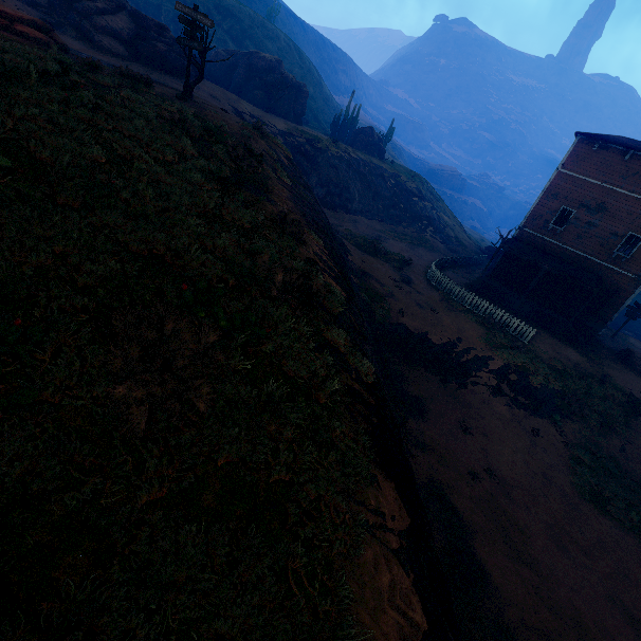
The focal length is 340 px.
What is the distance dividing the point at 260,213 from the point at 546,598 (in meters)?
12.8

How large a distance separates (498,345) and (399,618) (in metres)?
17.8

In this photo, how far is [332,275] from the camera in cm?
919

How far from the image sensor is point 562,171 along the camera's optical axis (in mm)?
22344

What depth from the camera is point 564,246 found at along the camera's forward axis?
2296 centimetres

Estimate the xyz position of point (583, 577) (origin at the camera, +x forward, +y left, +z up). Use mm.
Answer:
(10048, -7824, -7641)

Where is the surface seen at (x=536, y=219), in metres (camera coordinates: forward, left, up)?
(23.62, -14.95, 6.99)

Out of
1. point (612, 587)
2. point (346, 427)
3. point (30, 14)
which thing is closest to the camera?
point (346, 427)

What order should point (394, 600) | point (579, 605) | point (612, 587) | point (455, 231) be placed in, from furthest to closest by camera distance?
point (455, 231) > point (612, 587) > point (579, 605) > point (394, 600)

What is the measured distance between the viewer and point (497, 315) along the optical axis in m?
22.7

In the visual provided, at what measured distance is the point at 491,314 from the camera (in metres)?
21.3

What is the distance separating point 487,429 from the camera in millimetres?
14526

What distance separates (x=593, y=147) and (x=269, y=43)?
2103 inches

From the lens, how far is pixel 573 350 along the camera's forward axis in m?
21.1

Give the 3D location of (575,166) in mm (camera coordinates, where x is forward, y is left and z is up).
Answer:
(21881, -16312, 9842)

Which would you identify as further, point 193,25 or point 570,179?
point 570,179

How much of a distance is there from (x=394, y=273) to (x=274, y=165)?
1115cm

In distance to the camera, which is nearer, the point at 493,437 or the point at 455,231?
the point at 493,437

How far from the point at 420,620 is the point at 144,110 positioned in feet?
39.5

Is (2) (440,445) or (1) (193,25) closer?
(2) (440,445)

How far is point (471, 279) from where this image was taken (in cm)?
2908

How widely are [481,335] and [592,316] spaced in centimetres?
1009

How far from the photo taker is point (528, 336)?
20.1 metres
